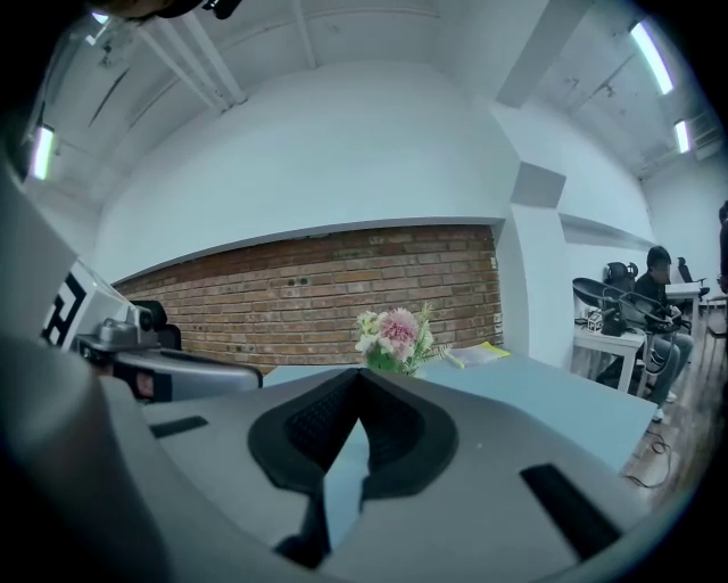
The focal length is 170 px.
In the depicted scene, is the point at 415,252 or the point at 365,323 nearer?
the point at 365,323

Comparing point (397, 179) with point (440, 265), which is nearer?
point (397, 179)

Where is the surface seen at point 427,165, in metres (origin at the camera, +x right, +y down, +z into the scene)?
(0.330, -0.605, 0.732)

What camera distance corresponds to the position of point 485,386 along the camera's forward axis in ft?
1.481

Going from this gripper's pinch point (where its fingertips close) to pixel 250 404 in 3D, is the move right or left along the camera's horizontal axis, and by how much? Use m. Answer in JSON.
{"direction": "left", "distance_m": 0.035}

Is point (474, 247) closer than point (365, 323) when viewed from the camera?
No

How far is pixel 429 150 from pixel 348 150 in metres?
0.426

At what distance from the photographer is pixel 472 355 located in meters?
0.680

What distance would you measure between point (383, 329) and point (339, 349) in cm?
61.2

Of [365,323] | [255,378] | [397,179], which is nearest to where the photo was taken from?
[255,378]

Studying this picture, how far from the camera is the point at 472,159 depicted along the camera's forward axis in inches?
28.47

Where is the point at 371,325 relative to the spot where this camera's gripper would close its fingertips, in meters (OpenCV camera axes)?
(0.026, 0.023, 0.221)

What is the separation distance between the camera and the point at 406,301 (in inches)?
32.85

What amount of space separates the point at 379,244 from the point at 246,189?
2.621 feet

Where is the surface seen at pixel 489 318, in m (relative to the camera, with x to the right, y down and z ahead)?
(0.699, 0.177, 0.804)

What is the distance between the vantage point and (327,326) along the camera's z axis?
2.772ft

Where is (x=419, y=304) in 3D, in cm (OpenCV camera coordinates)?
(28.7, 9.3, 83.0)

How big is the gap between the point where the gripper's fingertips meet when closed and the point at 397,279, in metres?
0.765

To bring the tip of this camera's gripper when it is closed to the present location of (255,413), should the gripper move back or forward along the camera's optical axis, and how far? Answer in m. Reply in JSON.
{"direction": "back", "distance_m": 0.060}

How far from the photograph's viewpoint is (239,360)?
85.4 cm

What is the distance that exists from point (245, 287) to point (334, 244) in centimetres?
57.8

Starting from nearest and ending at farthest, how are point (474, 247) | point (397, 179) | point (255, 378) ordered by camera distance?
point (255, 378) → point (397, 179) → point (474, 247)

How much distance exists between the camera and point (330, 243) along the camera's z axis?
871mm

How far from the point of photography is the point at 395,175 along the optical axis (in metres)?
0.736

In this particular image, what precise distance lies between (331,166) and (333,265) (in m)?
0.505

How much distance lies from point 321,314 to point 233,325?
0.561 m

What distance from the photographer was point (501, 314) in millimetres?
801
